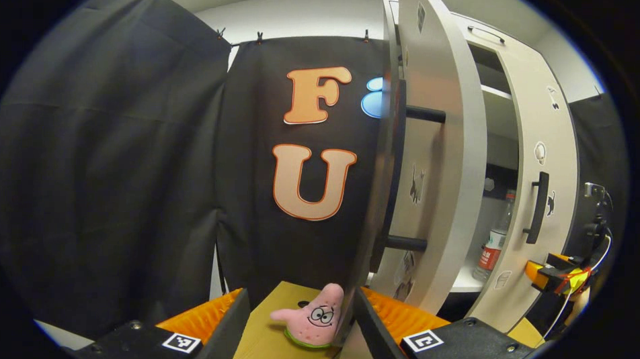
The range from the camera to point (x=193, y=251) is 694mm.
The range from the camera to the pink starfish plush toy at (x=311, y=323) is 420mm.
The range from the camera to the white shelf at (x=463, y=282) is 322mm.
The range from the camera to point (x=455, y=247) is 106mm.
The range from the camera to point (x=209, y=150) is 817mm.
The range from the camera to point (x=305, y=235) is 838mm.
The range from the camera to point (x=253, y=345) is 382mm.
